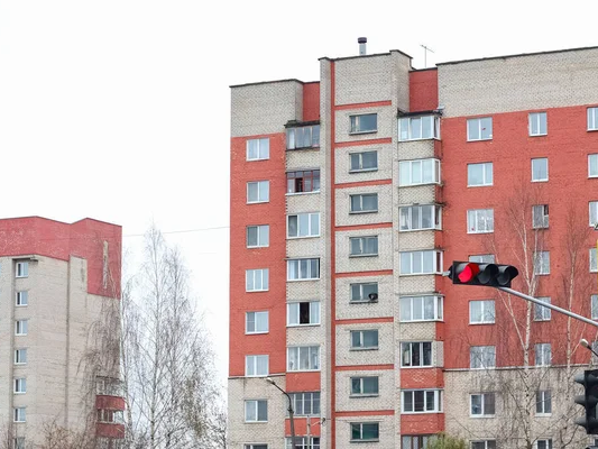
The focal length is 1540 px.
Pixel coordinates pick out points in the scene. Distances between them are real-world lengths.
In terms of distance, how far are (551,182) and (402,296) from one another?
9.59 metres

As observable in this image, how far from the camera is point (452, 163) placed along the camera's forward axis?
258ft

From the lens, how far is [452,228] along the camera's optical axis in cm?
7850

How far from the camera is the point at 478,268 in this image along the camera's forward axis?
87.6 ft

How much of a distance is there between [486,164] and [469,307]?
7.28 metres

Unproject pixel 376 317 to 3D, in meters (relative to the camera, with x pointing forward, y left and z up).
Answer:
(79.35, -3.99, -4.76)

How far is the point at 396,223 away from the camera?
261 ft

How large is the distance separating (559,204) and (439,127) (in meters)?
7.57

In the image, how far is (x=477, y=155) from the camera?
78.2m

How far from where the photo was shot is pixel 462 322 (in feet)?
254

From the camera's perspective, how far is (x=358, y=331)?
262ft

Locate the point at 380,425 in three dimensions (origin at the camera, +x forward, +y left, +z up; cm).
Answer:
(7778, -413, -1016)

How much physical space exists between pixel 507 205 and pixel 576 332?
7.28 m

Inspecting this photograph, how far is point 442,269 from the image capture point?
7838 cm

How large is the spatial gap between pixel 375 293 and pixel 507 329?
7927mm

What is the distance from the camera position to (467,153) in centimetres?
7837

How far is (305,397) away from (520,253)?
13406mm

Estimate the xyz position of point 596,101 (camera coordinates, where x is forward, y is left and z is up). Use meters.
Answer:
(75.45, -14.57, 6.02)
